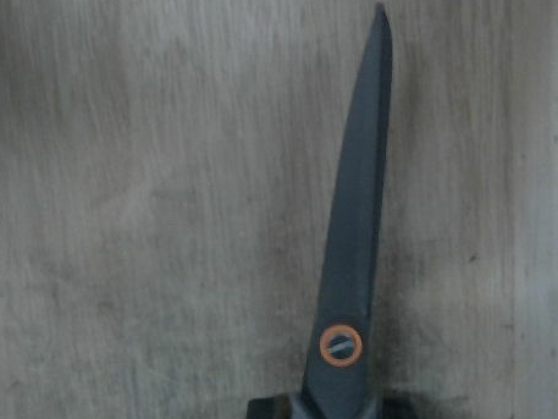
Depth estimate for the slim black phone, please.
I don't see any slim black phone in this image.
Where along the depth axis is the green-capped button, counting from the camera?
I can't see the green-capped button here.
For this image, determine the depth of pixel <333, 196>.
About 13.8cm.
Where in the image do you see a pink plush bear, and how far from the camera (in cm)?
I don't see a pink plush bear.
